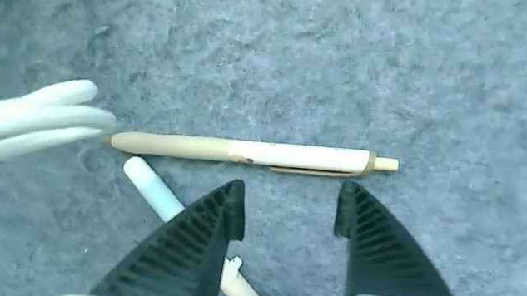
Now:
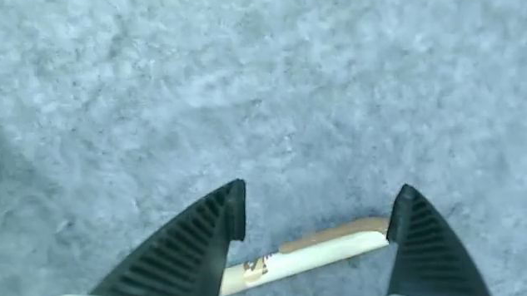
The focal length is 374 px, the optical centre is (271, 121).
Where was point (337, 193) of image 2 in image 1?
[335, 76]
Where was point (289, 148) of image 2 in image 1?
[311, 20]
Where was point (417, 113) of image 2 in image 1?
[424, 21]
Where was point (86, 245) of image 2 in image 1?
[108, 59]
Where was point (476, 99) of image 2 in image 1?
[475, 24]
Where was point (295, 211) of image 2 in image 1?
[295, 83]
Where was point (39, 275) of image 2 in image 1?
[56, 76]
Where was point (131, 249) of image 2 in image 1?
[144, 75]
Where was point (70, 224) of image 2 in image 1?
[106, 34]
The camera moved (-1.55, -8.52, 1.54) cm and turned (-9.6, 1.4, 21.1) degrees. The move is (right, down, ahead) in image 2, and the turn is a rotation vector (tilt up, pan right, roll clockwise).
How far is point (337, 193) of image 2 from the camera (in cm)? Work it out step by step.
Same point in image 1: (335, 76)
Lens distortion: small
Corrected for the turn = (335, 76) rotated by (9.6, -1.4, -21.1) degrees = (295, -7)
Shift in y = -7 - 193 = -200 px
Pixels from centre = -7 - 121 = -128 px
Depth = (focal length * move down - pixels from centre * move ahead) / shift = (374 * (-8.52) - (-128) * 1.54) / (-200) = (-3186.48 - (-197.12)) / (-200) = -2989.36 / (-200) = 14.9 cm
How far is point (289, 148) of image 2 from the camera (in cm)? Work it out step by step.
Same point in image 1: (311, 20)
Lens distortion: small
Corrected for the turn = (311, 20) rotated by (9.6, -1.4, -21.1) degrees = (251, -56)
Shift in y = -56 - 148 = -204 px
Pixels from centre = -56 - 121 = -177 px
Depth = (focal length * move down - pixels from centre * move ahead) / shift = (374 * (-8.52) - (-177) * 1.54) / (-204) = (-3186.48 - (-272.58)) / (-204) = -2913.9 / (-204) = 14.3 cm
